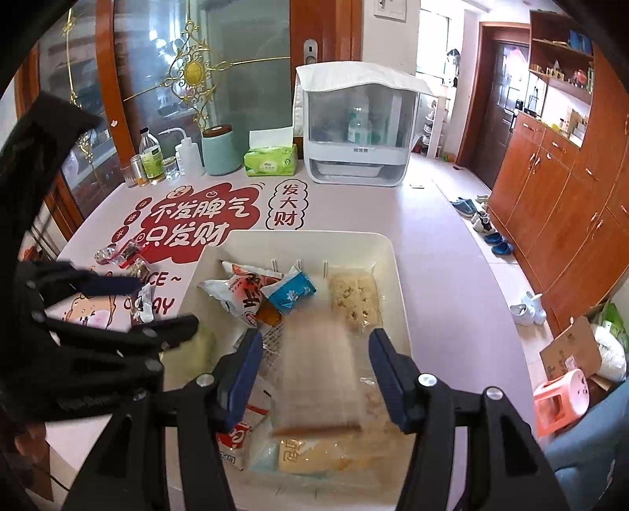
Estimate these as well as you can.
State how much farther from the camera the pink table seen at (433, 236) is than the long tan packet seen at (319, 374). Tell me briefly. Answer: The pink table seen at (433, 236) is farther by 24.1 centimetres.
The long tan packet seen at (319, 374) and the pink table seen at (433, 236): distance? Tell me briefly. Answer: Close to 37.0 centimetres.
What's the range from the camera to the spot at pixel (188, 310)? Tell me briefly. Answer: 24.2 centimetres.
